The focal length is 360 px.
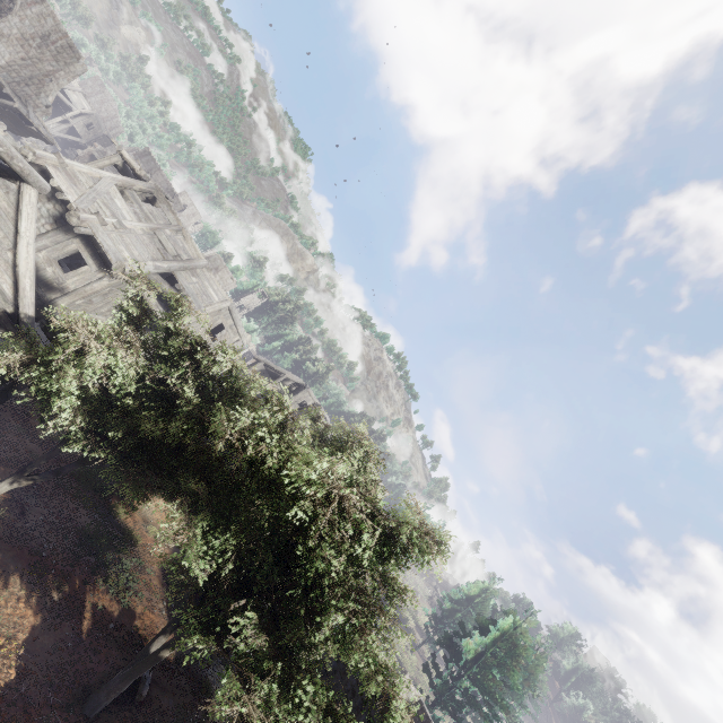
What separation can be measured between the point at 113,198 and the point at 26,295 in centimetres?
738

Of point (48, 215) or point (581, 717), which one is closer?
point (48, 215)

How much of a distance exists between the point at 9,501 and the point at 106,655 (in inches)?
205

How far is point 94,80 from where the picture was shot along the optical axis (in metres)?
71.9

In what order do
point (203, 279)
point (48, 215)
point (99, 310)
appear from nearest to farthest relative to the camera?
point (48, 215) → point (99, 310) → point (203, 279)

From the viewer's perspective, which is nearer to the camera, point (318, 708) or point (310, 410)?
point (318, 708)

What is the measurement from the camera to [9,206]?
35.7 feet

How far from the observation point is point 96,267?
14.5 meters

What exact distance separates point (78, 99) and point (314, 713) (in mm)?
62908

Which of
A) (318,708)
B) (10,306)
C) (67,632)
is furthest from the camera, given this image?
(10,306)

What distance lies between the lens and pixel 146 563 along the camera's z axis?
1344cm

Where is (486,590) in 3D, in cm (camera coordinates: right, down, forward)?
(1373, 2515, 3975)

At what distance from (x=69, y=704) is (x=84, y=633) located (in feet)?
6.13

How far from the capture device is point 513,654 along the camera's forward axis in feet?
73.5

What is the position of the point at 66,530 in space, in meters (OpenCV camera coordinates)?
(-9.02, 5.16, 11.04)

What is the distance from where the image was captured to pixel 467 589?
39.2 meters

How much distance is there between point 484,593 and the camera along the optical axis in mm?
39719

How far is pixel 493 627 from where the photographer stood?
2261cm

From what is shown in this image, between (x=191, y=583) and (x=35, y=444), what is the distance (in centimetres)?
1047

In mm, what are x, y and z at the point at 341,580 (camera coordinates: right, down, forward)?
(-396, 4377, 7238)

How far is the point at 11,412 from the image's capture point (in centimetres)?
1394

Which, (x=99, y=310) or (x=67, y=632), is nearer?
(x=67, y=632)

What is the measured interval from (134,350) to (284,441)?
4.50 m
